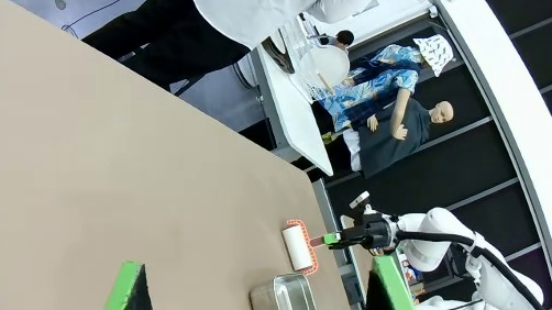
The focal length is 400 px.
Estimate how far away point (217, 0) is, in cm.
110.0
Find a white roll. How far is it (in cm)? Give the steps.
Location: (301, 259)
Edge pixels: (291, 226), (304, 268)
Size in pixels = √((304 - 291)² + (268 - 226)²) = 44 px
Actual size ≈ 10.4 cm
Distance from the camera = focal length · actual size / size in pixels = 400 · 10.4 / 44 = 94.5 cm
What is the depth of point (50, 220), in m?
0.37
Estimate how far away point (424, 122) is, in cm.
271.7
